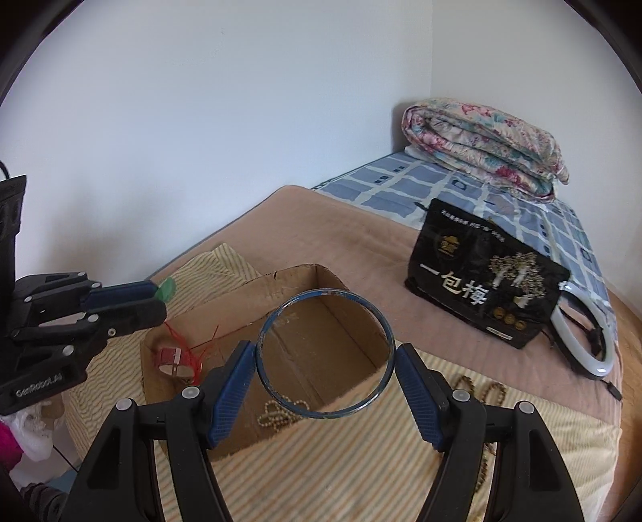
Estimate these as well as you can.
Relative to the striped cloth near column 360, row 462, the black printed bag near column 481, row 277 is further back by 8.7 centimetres.
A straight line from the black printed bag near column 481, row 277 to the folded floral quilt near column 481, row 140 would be 78.8 centimetres long.
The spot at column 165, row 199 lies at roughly 37.7 centimetres from the camera.
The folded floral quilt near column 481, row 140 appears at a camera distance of 70.5 centimetres.
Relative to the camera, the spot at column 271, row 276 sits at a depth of 31.2 centimetres.
